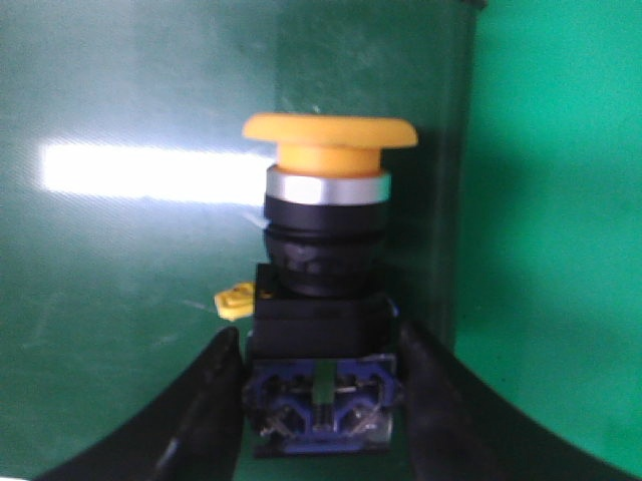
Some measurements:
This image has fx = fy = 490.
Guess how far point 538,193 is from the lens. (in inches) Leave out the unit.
6.4
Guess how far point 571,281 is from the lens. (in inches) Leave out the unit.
6.6
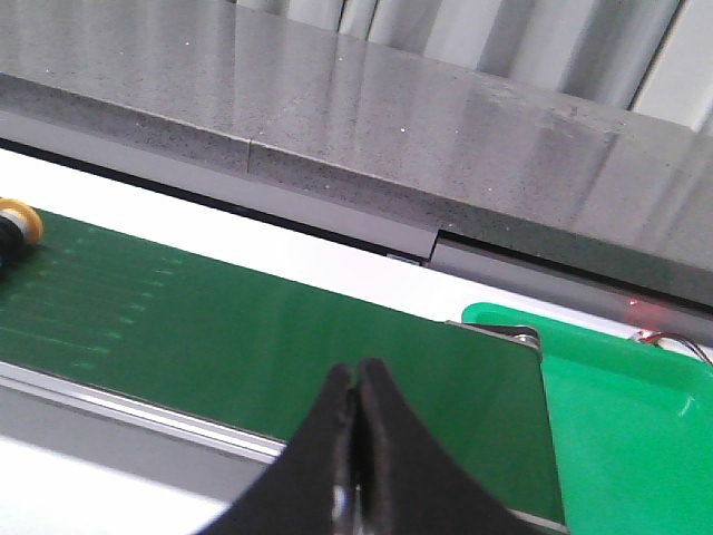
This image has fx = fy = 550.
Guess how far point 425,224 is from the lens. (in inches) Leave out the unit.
23.5
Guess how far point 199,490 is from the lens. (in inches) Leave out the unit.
13.8
